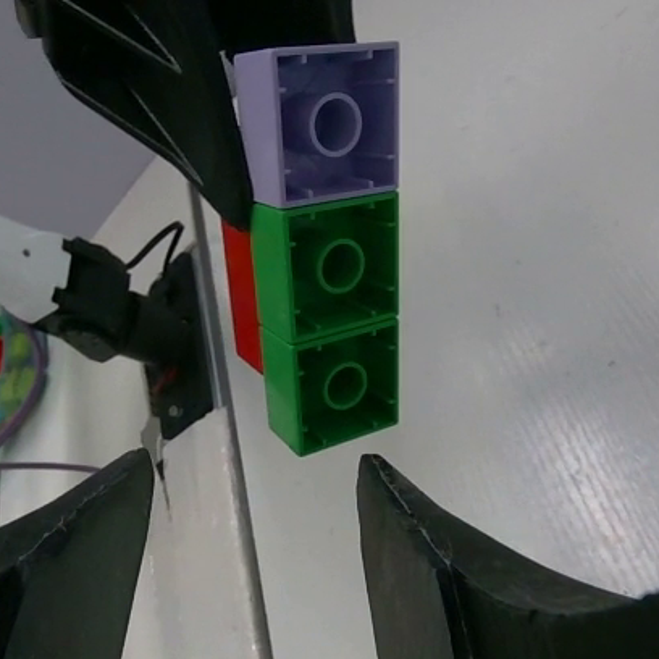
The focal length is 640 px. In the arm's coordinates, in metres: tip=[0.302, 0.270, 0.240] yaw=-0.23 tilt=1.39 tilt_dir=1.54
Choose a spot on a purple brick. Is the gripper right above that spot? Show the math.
Purple brick: at (319, 105)
Spot straight below the gripper: (616, 566)
Offset right in the image ≈ 0.045 m (as if seen from straight overhead; perspective puts the point's pixel left of the landing spot)
Offset up in the image ≈ 0.061 m
Image right, in the arm's axes = (cos(yaw), sin(yaw)) = (cos(-0.23), sin(-0.23)) = (0.974, -0.228)
Image up, in the arm's axes = (-sin(yaw), cos(yaw)) = (0.228, 0.974)
Move = offset right * image right + offset up * image up = 0.045 * (0.974, -0.228) + 0.061 * (0.228, 0.974) = (0.058, 0.049) m
Target = tip + move = (0.302, 0.270) + (0.058, 0.049) = (0.360, 0.319) m
Length of the move = sqrt(0.058^2 + 0.049^2) = 0.076 m
Lined up (within 0.02 m)? 0.076 >= 0.02, so no
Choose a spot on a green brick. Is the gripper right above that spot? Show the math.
Green brick: at (325, 262)
Spot straight below the gripper: (616, 566)
Offset right in the image ≈ 0.023 m (as if seen from straight overhead; perspective puts the point's pixel left of the landing spot)
Offset up in the image ≈ 0.045 m
Image right, in the arm's axes = (cos(yaw), sin(yaw)) = (cos(-0.23), sin(-0.23)) = (0.974, -0.228)
Image up, in the arm's axes = (-sin(yaw), cos(yaw)) = (0.228, 0.974)
Move = offset right * image right + offset up * image up = 0.023 * (0.974, -0.228) + 0.045 * (0.228, 0.974) = (0.033, 0.039) m
Target = tip + move = (0.302, 0.270) + (0.033, 0.039) = (0.335, 0.309) m
Length of the move = sqrt(0.033^2 + 0.039^2) = 0.051 m
Lined up (within 0.02 m)? 0.051 >= 0.02, so no
